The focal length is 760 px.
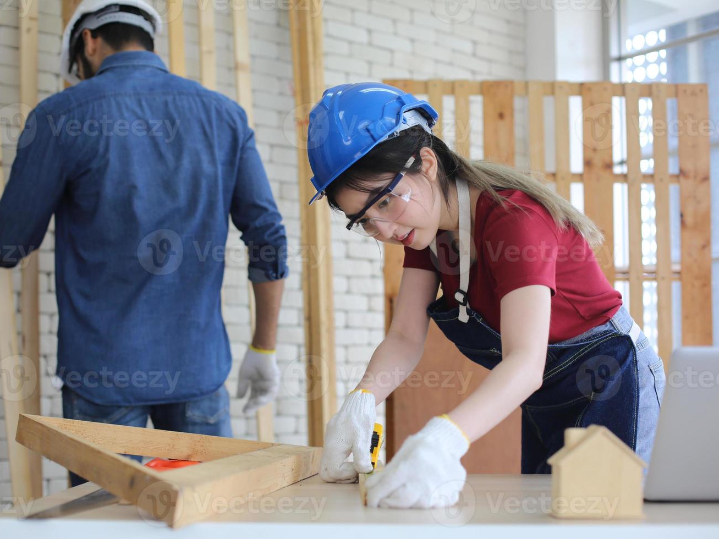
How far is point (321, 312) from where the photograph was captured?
3284 mm

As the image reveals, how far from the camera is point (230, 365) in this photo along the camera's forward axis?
7.63 feet

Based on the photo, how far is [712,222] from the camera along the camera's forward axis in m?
4.49

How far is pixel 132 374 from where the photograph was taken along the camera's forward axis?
209cm

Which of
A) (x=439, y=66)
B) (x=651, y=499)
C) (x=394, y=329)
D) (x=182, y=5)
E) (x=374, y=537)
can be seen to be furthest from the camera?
(x=439, y=66)

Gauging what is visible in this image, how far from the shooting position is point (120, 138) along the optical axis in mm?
2118

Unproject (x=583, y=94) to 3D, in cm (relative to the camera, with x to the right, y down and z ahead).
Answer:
(104, -81, 354)

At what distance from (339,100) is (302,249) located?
206cm

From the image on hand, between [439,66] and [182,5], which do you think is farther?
[439,66]

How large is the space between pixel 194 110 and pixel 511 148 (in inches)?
67.8

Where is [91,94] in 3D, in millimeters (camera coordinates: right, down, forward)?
(-763, -496, 2137)

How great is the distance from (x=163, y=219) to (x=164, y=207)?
0.04 metres

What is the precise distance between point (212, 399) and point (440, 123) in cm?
168

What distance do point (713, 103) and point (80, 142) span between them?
149 inches

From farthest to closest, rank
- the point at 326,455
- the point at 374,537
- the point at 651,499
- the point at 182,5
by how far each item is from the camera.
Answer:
1. the point at 182,5
2. the point at 326,455
3. the point at 651,499
4. the point at 374,537

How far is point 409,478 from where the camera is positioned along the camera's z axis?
1.06 metres

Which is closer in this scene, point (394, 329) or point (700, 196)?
point (394, 329)

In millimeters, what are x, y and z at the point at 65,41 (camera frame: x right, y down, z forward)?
(-921, -713, 2353)

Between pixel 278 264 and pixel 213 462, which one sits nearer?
pixel 213 462

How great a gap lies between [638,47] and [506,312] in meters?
4.24

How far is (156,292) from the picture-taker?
7.01ft

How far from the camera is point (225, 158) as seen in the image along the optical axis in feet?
7.44

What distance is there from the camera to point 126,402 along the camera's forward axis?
2.08m
